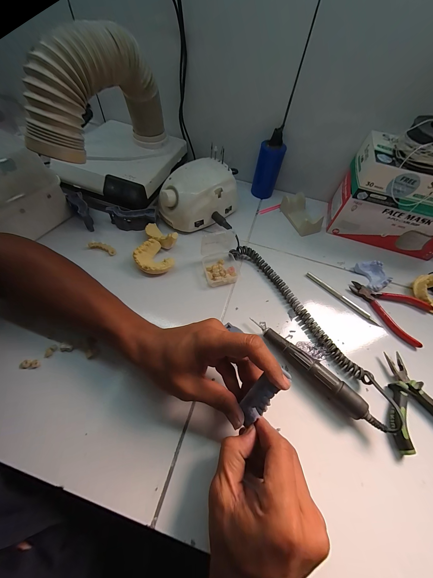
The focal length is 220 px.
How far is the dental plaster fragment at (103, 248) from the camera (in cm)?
38.2
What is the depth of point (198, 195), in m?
0.380
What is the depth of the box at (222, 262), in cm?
36.3
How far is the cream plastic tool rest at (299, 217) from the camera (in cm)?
46.5
